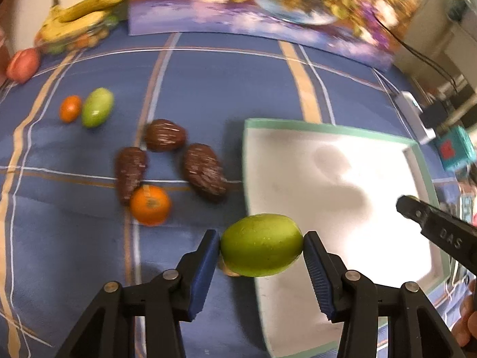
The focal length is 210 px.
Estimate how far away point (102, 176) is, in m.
0.174
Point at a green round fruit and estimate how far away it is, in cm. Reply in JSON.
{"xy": [261, 244], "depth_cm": 10.8}
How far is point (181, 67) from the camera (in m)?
0.250
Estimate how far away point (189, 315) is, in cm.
6.3
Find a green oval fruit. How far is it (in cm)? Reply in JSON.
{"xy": [97, 107], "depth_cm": 17.2}
